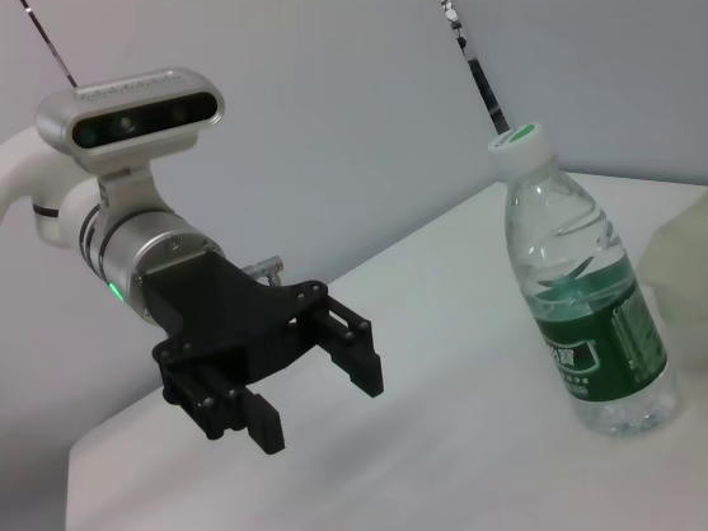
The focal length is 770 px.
<question>Can u tell how long the bottle is
Report lengths in cm.</question>
<answer>18.2 cm.</answer>
<question>Range to the bottle in cm?</question>
<answer>40.0 cm.</answer>
<question>Hey, how wide's the bottle in cm?</question>
<answer>5.9 cm.</answer>
